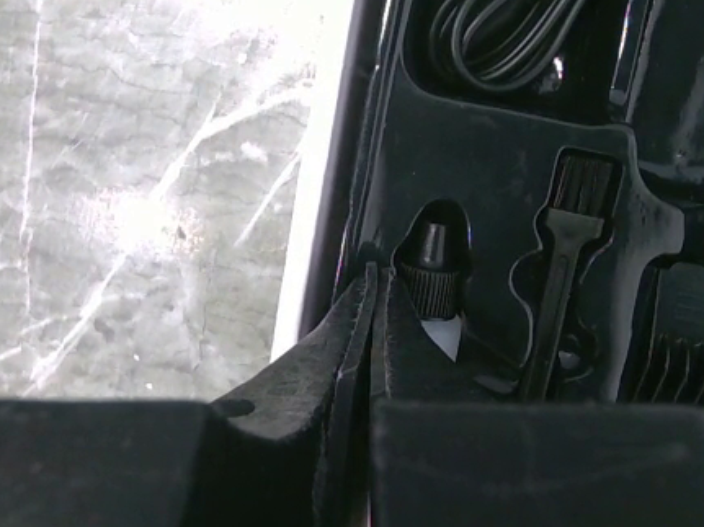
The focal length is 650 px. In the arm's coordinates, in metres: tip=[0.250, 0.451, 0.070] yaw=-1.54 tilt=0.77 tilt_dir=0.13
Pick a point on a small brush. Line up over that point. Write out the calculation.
Small brush: at (579, 204)
Where the gripper would land: (401, 249)
Offset right in the image ≈ 0.046 m
Offset up in the image ≈ 0.021 m
Image right, in the arm's axes = (cos(yaw), sin(yaw)) = (cos(-1.54), sin(-1.54)) = (0.031, -1.000)
Image up, in the arm's axes = (-sin(yaw), cos(yaw)) = (1.000, 0.031)
Move = offset right × image right + offset up × image up = 0.046 × (0.031, -1.000) + 0.021 × (1.000, 0.031) = (0.022, -0.045) m
Goal = tip + move = (0.250, 0.451) + (0.022, -0.045) = (0.272, 0.406) m
Length of the move = √(0.022² + (-0.045)²) = 0.050 m
Already lined up (within 0.02 m)? 0.050 ≥ 0.02, so no
